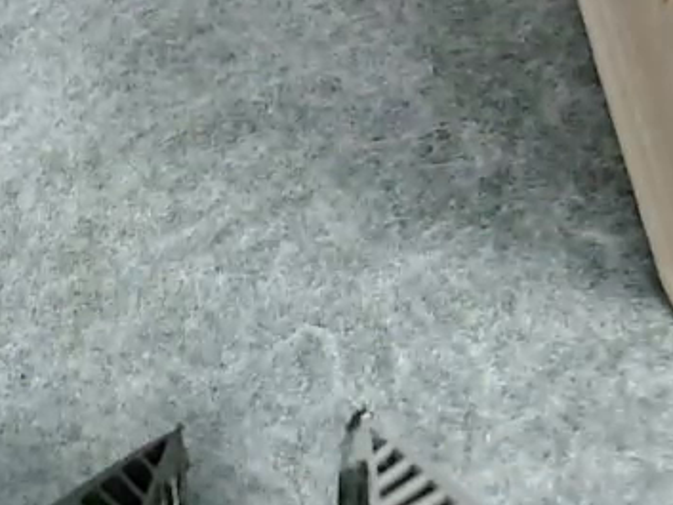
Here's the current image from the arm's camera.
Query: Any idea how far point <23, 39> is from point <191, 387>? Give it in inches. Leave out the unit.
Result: 4.0
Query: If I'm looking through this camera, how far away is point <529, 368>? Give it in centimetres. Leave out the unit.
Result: 16.6
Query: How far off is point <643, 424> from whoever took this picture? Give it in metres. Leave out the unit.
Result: 0.160
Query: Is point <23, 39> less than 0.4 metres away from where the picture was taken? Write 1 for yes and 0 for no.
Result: 1
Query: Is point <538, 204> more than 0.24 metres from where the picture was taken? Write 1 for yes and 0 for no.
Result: 0
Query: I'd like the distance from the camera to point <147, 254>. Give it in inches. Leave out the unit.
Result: 7.3
